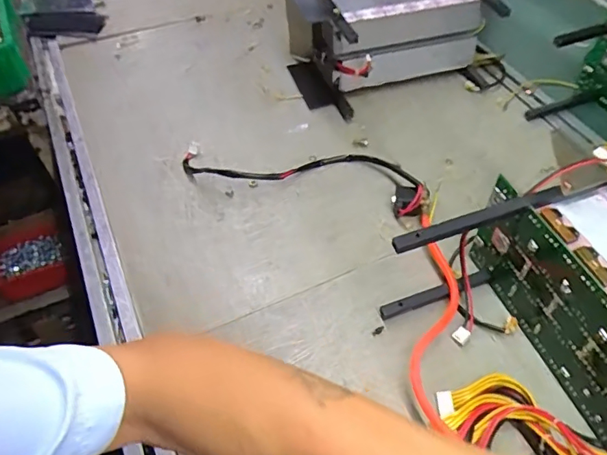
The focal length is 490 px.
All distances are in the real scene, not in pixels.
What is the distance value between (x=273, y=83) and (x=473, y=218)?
1.474 ft

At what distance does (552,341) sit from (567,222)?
0.384 ft

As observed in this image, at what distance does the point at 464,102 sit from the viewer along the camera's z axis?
734mm

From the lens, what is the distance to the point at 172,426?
0.968ft

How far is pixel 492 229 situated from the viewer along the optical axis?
19.37 inches

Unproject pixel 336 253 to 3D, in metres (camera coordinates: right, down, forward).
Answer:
(0.039, 0.030, 0.561)

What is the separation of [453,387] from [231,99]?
506 millimetres

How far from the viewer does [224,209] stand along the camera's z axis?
60.4 centimetres

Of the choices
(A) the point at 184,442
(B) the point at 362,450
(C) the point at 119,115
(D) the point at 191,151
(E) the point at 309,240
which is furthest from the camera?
(C) the point at 119,115

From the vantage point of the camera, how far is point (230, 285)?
1.752 ft

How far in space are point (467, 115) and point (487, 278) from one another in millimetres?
307

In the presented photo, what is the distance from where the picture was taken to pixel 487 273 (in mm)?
510

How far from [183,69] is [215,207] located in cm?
31.1

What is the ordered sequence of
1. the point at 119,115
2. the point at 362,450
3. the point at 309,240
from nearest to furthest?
1. the point at 362,450
2. the point at 309,240
3. the point at 119,115

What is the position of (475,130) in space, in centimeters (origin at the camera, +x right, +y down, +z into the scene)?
(25.0, -14.2, 70.2)

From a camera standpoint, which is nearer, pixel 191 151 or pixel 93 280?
pixel 93 280

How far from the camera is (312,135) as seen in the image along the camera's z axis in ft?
2.24

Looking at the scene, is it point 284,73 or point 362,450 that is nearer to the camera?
point 362,450

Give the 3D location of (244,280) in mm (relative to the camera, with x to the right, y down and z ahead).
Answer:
(-64, 58, 540)

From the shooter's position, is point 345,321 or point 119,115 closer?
point 345,321

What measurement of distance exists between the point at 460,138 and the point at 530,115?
111mm

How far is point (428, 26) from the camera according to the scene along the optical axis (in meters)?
0.70

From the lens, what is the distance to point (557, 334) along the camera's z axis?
0.44 m
